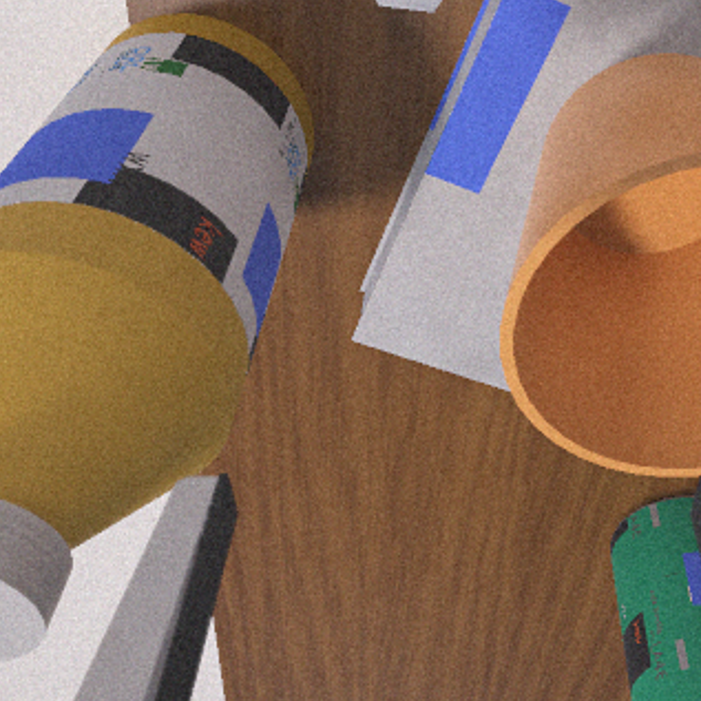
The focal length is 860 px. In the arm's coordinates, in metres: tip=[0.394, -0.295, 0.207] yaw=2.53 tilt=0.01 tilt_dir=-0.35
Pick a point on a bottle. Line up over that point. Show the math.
Bottle: at (91, 323)
Going straight down, the gripper lands at: (470, 25)
Gap right in the picture ~ -0.068 m
Gap up in the picture ~ -0.006 m
Picture right, in the arm's axes = (cos(yaw), sin(yaw)) = (cos(2.53), sin(2.53)) = (-0.819, 0.574)
Picture up, in the arm's axes = (-sin(yaw), cos(yaw)) = (-0.574, -0.819)
Move = gap right * picture right + gap up * picture up = -0.068 * (-0.819, 0.574) + (-0.006) * (-0.574, -0.819) = (0.059, -0.034) m
New position = tip + move = (0.394, -0.295) + (0.059, -0.034) = (0.453, -0.329) m
Distance to move = sqrt(0.059**2 + (-0.034)**2) = 0.068 m
Lined up before the move (within 0.02 m)? 0.068 >= 0.02, so no
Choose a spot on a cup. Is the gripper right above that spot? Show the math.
Cup: at (699, 277)
Going straight down, the gripper lands at: (470, 25)
Gap right in the picture ~ 0.066 m
Gap up in the picture ~ -0.055 m
Picture right, in the arm's axes = (cos(yaw), sin(yaw)) = (cos(2.53), sin(2.53)) = (-0.819, 0.574)
Picture up, in the arm's axes = (-sin(yaw), cos(yaw)) = (-0.574, -0.819)
Move = gap right * picture right + gap up * picture up = 0.066 * (-0.819, 0.574) + (-0.055) * (-0.574, -0.819) = (-0.022, 0.083) m
New position = tip + move = (0.394, -0.295) + (-0.022, 0.083) = (0.372, -0.212) m
Distance to move = sqrt((-0.022)**2 + 0.083**2) = 0.086 m
Lined up (within 0.02 m)? 0.086 >= 0.02, so no
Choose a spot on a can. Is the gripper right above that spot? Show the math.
Can: at (675, 655)
Going straight down, the gripper lands at: (470, 25)
Gap right in the picture ~ 0.079 m
Gap up in the picture ~ -0.208 m
Picture right, in the arm's axes = (cos(yaw), sin(yaw)) = (cos(2.53), sin(2.53)) = (-0.819, 0.574)
Picture up, in the arm's axes = (-sin(yaw), cos(yaw)) = (-0.574, -0.819)
Move = gap right * picture right + gap up * picture up = 0.079 * (-0.819, 0.574) + (-0.208) * (-0.574, -0.819) = (0.055, 0.216) m
New position = tip + move = (0.394, -0.295) + (0.055, 0.216) = (0.449, -0.079) m
Distance to move = sqrt(0.055**2 + 0.216**2) = 0.223 m
Lined up (within 0.02 m)? 0.223 >= 0.02, so no
